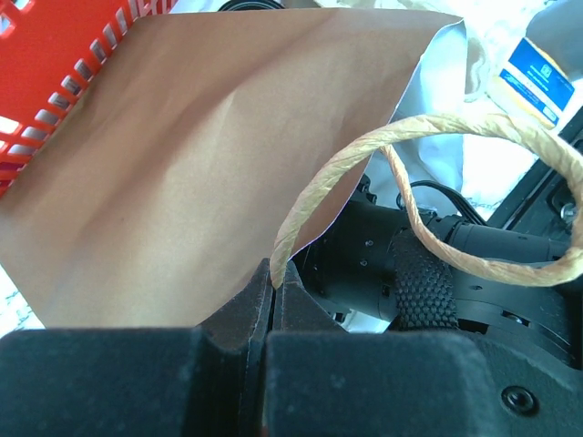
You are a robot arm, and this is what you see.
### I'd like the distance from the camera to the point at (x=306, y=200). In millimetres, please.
118 millimetres

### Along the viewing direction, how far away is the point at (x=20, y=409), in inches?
1.2 inches

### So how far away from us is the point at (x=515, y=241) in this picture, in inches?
5.6 inches

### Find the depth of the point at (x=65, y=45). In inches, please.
8.6 inches

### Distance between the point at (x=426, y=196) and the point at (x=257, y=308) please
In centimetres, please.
17.5 centimetres

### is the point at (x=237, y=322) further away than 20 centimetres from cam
no

